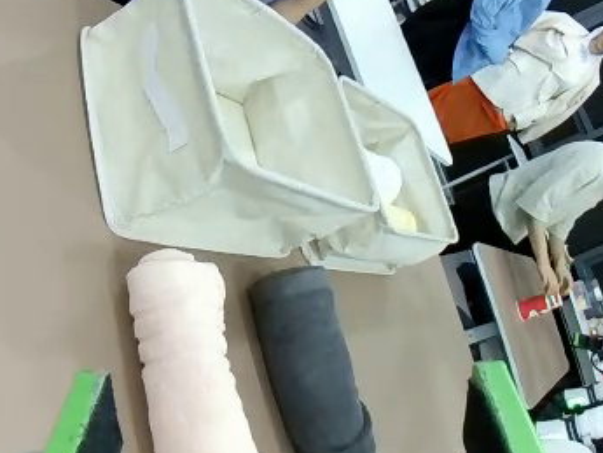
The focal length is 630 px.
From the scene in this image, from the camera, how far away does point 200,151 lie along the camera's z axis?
482mm

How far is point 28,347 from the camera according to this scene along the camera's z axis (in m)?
0.397

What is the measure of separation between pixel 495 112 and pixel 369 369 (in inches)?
108.59

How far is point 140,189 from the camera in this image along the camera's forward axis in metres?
0.514

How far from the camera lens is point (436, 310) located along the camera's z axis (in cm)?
113.4

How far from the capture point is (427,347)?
1.023m

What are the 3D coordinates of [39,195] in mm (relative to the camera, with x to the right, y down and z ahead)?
(-200, -23, 457)

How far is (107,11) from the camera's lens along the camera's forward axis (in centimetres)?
62.1

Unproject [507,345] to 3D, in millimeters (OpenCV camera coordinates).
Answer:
(684, 395, 2008)

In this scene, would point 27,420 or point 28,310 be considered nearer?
point 27,420

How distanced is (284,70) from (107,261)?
35.3 cm

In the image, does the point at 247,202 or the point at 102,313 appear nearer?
the point at 102,313

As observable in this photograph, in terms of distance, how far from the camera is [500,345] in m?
2.207

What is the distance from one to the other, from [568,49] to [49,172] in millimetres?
2983

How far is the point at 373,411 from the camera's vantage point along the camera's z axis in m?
0.780

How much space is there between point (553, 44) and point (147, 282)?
2972mm

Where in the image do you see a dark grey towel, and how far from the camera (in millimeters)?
[311, 364], 589 millimeters

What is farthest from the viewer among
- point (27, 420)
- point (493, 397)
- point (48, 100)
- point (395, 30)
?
point (395, 30)

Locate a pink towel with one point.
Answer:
[194,390]
